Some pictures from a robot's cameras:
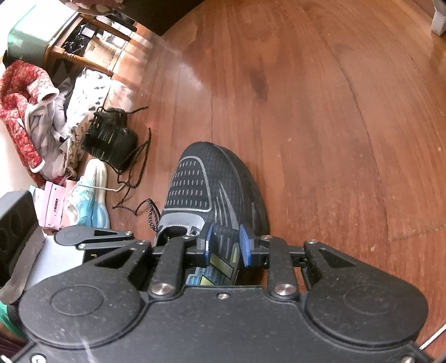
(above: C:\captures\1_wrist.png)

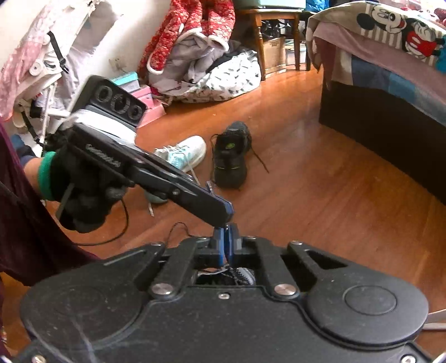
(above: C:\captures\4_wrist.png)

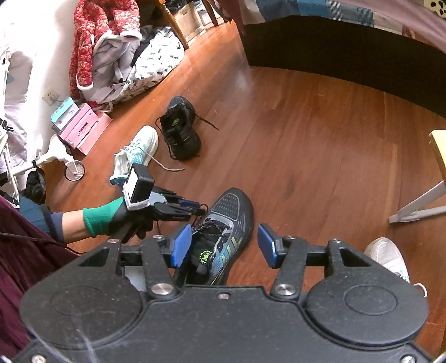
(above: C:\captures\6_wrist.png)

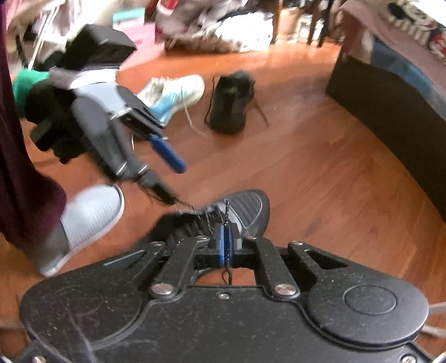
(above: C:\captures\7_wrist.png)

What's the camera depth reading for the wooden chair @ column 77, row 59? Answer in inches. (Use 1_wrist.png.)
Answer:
28.9
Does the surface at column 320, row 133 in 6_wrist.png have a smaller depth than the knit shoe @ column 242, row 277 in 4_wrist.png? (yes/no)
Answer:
no
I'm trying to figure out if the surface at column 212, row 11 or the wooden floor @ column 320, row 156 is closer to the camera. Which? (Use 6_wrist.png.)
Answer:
wooden floor @ column 320, row 156
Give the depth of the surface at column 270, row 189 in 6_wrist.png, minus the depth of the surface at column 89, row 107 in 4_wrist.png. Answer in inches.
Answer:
13.1
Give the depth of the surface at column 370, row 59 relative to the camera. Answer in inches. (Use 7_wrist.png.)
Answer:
17.1
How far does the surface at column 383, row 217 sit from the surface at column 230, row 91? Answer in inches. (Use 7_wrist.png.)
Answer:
19.0
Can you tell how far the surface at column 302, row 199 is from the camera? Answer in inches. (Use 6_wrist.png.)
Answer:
18.1
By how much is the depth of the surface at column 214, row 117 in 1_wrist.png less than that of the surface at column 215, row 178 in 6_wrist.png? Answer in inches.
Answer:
11.1
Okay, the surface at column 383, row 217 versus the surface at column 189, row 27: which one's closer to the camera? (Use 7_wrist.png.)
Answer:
surface at column 383, row 217
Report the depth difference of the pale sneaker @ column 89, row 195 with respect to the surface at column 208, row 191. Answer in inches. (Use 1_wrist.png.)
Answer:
9.9
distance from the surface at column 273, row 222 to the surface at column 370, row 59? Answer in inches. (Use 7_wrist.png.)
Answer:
22.5
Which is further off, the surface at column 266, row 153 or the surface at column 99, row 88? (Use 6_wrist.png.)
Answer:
surface at column 99, row 88
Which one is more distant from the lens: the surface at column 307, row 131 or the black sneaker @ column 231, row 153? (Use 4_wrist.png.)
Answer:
surface at column 307, row 131
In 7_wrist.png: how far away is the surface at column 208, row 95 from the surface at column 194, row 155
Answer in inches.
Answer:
9.7
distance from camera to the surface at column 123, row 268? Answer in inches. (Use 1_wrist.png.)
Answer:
2.5
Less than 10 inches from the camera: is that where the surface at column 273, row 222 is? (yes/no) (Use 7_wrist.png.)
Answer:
no
